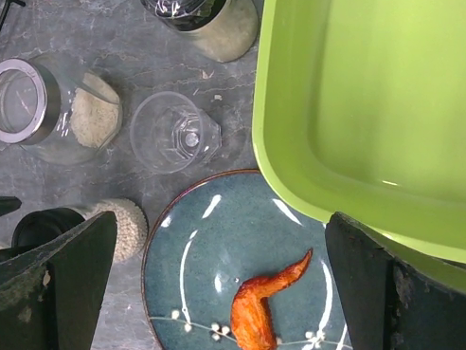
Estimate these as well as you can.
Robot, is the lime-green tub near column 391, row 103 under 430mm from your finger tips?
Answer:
Yep
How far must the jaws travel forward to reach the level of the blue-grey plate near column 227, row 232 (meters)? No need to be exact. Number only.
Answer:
0.10
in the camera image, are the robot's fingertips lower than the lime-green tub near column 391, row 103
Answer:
Yep
